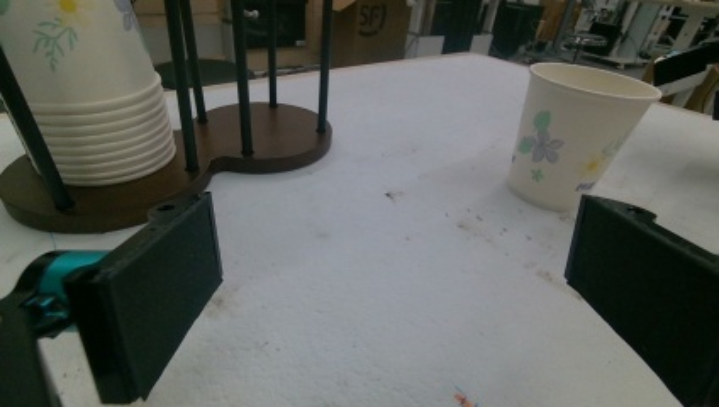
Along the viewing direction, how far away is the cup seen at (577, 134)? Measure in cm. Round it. 21 centimetres.
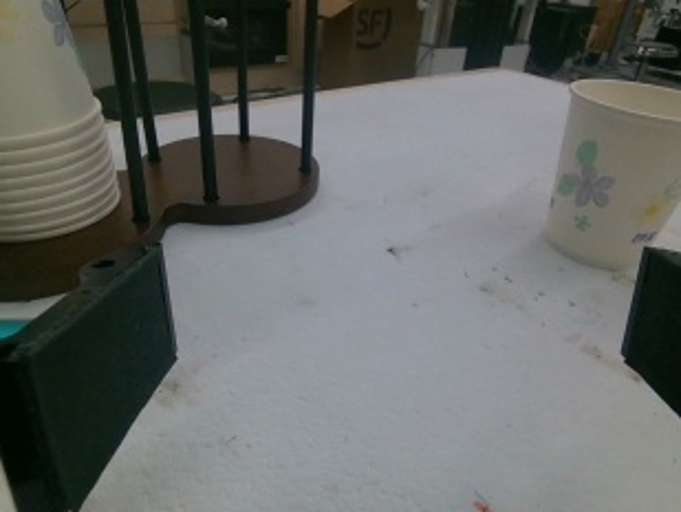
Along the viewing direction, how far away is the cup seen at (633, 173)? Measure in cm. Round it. 21 centimetres.
